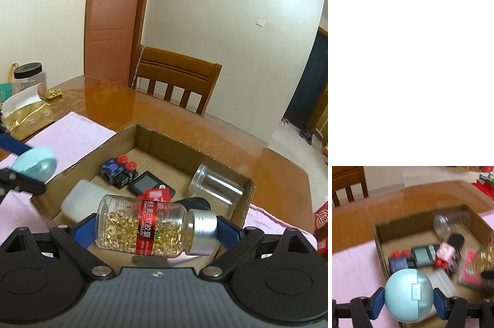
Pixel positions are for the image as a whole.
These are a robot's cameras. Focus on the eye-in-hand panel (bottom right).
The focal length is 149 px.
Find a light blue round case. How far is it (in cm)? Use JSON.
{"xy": [409, 295], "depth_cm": 13.1}
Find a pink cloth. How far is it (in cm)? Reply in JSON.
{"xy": [341, 271], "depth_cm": 33.0}
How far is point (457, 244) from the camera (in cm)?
33.6
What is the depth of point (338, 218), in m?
0.46
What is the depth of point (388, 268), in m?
0.31
